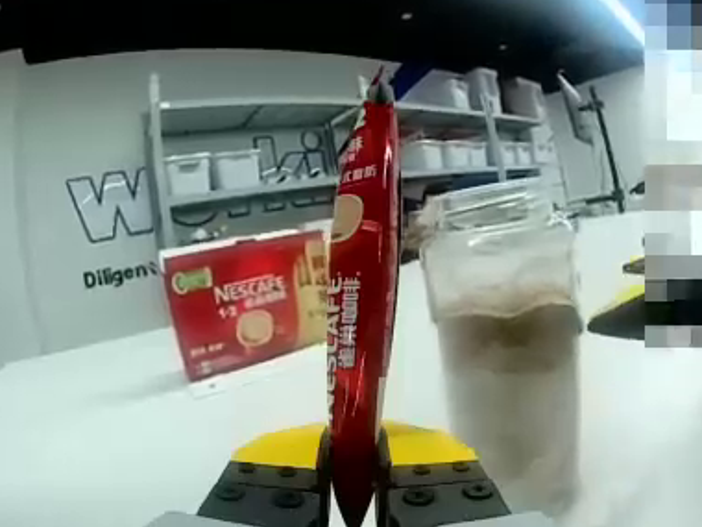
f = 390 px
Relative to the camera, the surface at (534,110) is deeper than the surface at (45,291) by 89.1 inches.
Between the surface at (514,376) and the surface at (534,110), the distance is 198.0 inches.
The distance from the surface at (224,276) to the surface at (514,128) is 171.4 inches.
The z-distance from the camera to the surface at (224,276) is 19.3 inches.
